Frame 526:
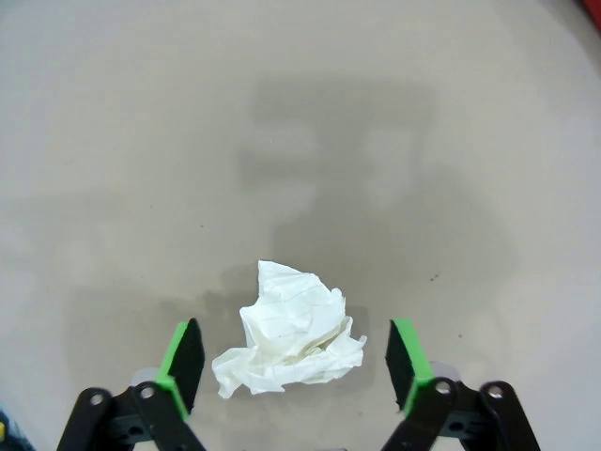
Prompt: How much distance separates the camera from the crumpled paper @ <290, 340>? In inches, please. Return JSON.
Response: {"answer_in": 4.7}

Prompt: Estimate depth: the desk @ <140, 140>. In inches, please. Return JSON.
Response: {"answer_in": 5.8}

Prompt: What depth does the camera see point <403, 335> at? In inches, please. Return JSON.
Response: {"answer_in": 4.5}

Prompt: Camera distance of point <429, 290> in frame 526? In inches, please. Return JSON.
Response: {"answer_in": 6.0}

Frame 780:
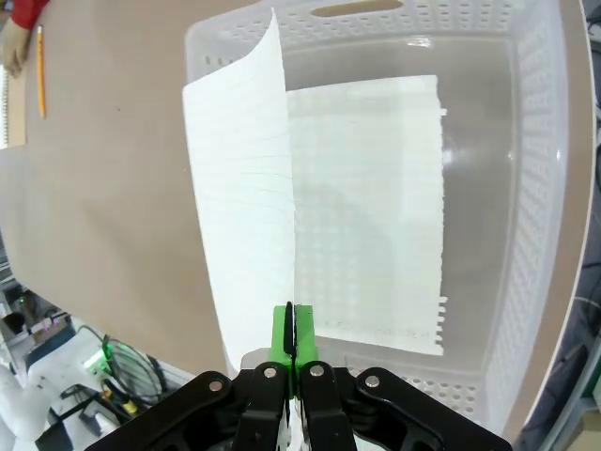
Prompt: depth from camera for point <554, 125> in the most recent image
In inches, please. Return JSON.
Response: {"answer_in": 4.8}

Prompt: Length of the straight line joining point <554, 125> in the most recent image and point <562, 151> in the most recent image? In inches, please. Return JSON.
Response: {"answer_in": 0.5}

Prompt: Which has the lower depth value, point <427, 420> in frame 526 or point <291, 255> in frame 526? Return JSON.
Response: {"answer": "point <427, 420> in frame 526"}

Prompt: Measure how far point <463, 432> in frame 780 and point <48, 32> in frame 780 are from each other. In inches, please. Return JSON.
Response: {"answer_in": 26.4}

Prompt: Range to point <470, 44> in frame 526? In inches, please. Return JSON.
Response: {"answer_in": 5.1}

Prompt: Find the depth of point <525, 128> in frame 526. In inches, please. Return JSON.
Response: {"answer_in": 5.3}

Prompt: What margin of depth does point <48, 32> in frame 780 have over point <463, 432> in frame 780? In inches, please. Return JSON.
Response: {"answer_in": 12.2}

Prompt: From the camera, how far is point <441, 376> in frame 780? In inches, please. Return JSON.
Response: {"answer_in": 10.0}

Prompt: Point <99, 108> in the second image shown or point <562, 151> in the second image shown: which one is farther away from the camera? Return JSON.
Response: {"answer": "point <99, 108> in the second image shown"}

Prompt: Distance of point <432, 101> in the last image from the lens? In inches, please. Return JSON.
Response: {"answer_in": 8.0}

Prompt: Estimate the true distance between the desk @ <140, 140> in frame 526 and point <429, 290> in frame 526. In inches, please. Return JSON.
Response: {"answer_in": 6.1}

